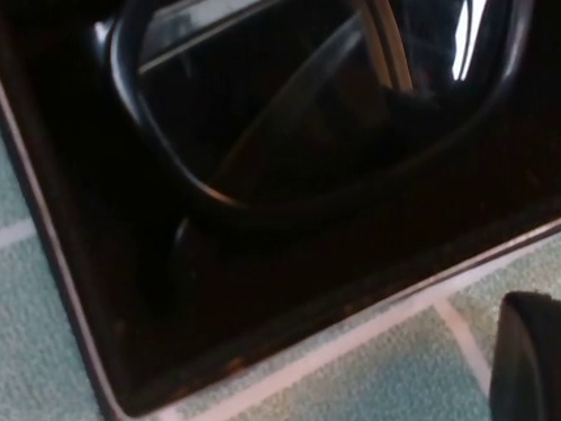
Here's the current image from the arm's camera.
Compute the norm of the vector from the spot at pixel (484,391) to the spot at pixel (85,399). Measure in cm. Answer: 6.7 cm
Find how much deeper the spot at pixel (29,307) is than the spot at pixel (548,328) in this image. Measure in cm. Answer: 3.0 cm
How distant is the spot at pixel (281,395) from the spot at pixel (391,404)? Measure in cm. Answer: 1.9 cm
depth from camera for the spot at pixel (85,399)
Measure in cm. Answer: 12.9 cm
does the camera sit more than 6 cm from the spot at pixel (391,404)
Return a boolean. Answer: True
